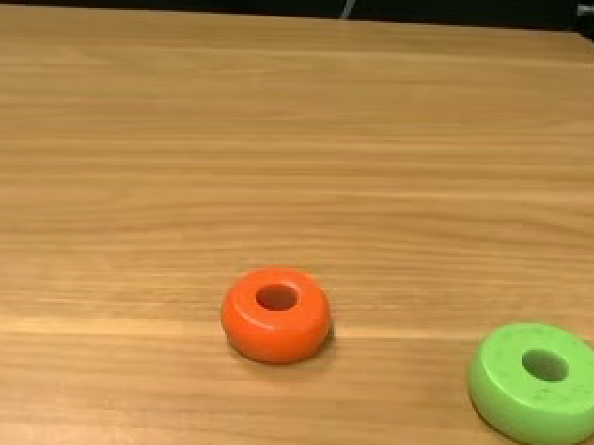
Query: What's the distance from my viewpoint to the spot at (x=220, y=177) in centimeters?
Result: 40.7 cm
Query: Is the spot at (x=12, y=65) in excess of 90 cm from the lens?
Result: Nope
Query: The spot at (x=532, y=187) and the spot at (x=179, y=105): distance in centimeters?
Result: 21.2 cm
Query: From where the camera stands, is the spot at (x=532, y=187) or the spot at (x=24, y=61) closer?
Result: The spot at (x=532, y=187)
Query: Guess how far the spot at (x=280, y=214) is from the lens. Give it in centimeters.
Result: 38.3 cm
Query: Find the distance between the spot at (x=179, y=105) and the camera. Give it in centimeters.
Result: 47.1 cm
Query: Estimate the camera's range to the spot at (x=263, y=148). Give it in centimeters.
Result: 43.6 cm
